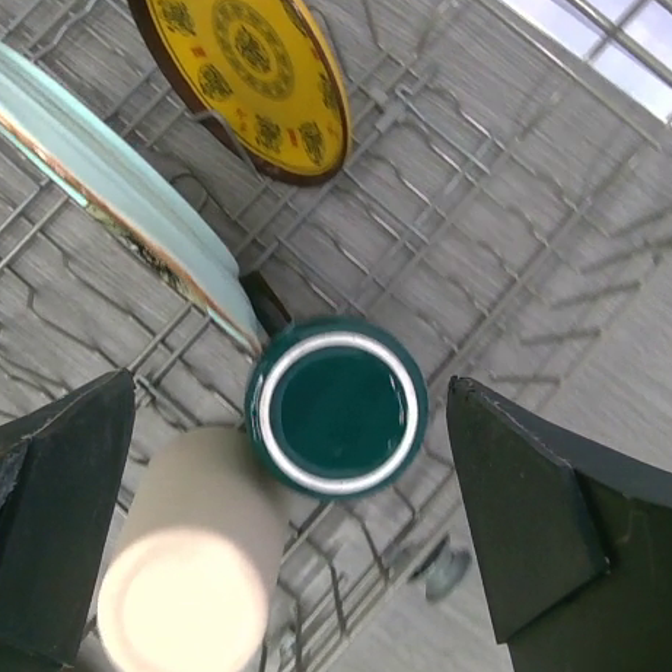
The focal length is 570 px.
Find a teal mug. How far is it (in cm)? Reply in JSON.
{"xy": [336, 404], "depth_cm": 25.2}
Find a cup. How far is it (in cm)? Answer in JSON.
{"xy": [187, 586], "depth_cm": 19.8}
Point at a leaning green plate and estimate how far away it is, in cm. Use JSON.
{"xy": [48, 133], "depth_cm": 16.1}
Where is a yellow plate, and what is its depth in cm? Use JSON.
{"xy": [252, 60], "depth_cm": 28.9}
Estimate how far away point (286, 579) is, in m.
0.330
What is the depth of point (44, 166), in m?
0.157
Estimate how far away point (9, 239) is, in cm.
34.9
